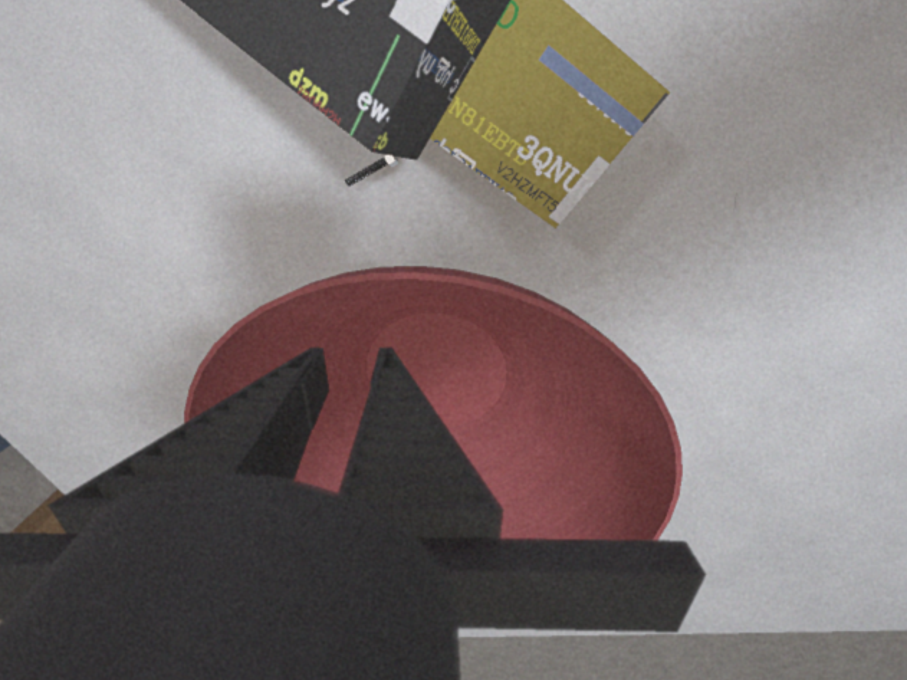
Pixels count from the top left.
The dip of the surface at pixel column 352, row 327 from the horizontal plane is 47°.
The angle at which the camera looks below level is 58°.
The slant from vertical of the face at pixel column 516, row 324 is 41°.
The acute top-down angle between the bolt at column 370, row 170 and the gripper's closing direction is 27°.
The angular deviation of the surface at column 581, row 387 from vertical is 36°.
